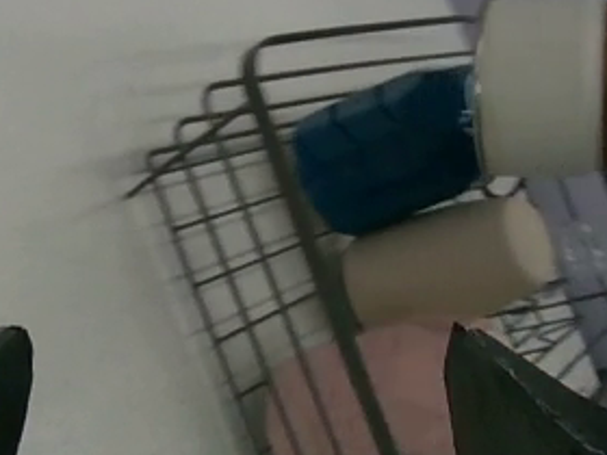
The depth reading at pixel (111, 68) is 46.0 cm.
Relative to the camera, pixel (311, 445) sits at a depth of 41.6 cm.
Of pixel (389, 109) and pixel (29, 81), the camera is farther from pixel (389, 109).
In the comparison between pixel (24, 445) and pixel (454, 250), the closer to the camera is pixel (24, 445).
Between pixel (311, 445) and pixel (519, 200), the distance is 18.8 cm.
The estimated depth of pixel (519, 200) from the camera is 49.2 cm.
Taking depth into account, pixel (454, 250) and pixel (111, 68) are 21.5 cm apart.
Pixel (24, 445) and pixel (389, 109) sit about 26.3 cm from each other.
